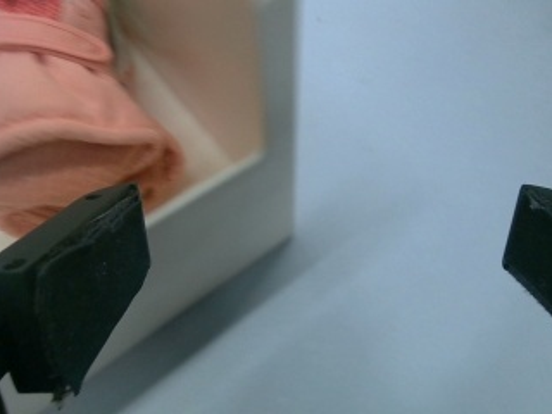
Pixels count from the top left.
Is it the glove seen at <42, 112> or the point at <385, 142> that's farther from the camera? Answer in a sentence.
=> The more distant is the point at <385, 142>.
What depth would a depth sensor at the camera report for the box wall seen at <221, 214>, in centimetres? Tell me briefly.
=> About 15.3 cm from the camera.
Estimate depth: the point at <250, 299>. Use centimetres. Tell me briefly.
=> About 20.2 cm.
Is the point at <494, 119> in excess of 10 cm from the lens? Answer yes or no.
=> Yes
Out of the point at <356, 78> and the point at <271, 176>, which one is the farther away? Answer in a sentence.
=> The point at <356, 78> is farther.
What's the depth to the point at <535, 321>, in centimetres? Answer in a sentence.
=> I'd say 19.3 cm.
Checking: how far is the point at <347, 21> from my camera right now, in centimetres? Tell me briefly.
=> About 32.0 cm.
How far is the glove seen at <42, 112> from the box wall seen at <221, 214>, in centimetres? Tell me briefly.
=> roughly 8.0 cm
